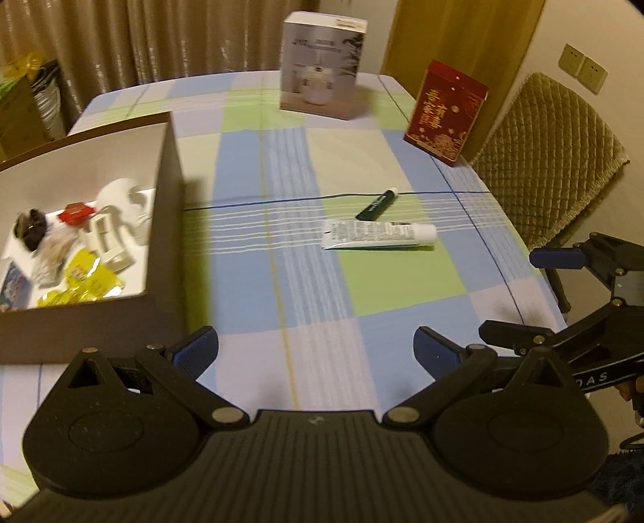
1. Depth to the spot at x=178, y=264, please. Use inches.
About 11.4 inches.
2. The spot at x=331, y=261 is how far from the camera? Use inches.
About 13.6 inches.
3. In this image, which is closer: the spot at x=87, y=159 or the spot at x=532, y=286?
The spot at x=87, y=159.
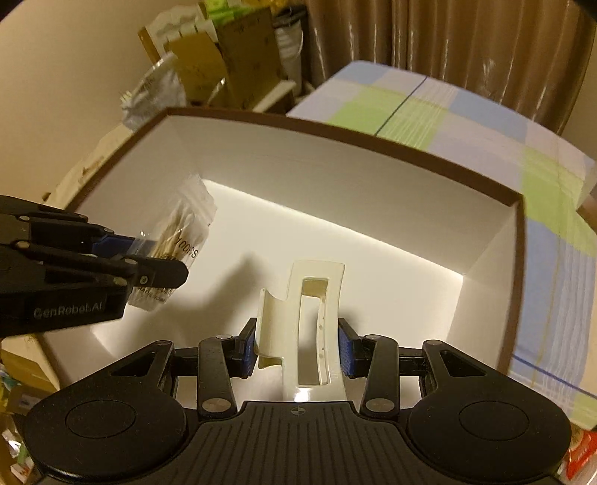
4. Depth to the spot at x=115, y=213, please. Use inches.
About 9.6 inches.
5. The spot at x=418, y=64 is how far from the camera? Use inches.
About 40.1 inches.
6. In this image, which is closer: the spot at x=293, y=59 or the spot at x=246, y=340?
The spot at x=246, y=340.
